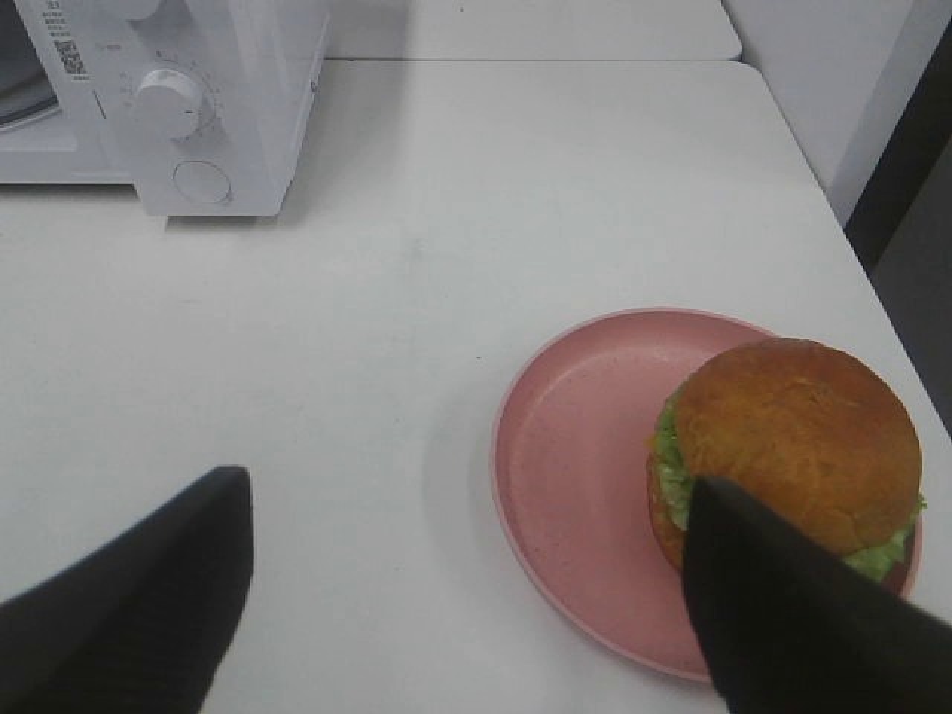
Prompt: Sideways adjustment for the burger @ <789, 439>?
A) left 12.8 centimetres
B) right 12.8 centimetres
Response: B)

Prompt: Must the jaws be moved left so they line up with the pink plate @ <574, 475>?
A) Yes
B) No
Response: B)

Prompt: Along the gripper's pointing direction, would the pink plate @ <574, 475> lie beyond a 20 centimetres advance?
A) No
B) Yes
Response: B)

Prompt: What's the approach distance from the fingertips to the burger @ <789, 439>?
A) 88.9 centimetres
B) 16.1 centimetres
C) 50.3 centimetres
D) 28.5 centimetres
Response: B)

